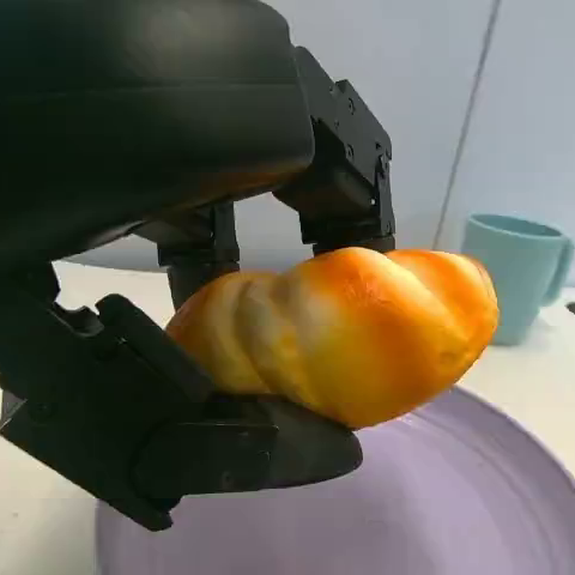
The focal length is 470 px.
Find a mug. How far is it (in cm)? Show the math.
Position in the image: (518, 274)
Edges: (500, 346), (523, 218)
Span in pixels = sqrt((523 - 500)^2 + (346 - 218)^2) = 130 px
Physical span ≈ 11.1 cm
Depth = focal length * physical span / span in pixels = 470 * 11.1 / 130 = 40.1 cm
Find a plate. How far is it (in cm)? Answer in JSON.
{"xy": [471, 502], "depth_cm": 22.0}
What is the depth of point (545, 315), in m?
0.469
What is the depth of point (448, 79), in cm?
42.7
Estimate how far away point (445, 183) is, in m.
0.474
